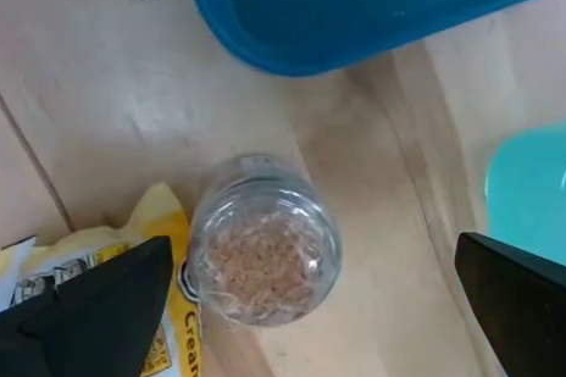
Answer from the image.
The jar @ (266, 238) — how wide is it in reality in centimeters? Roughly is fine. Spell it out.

four centimetres

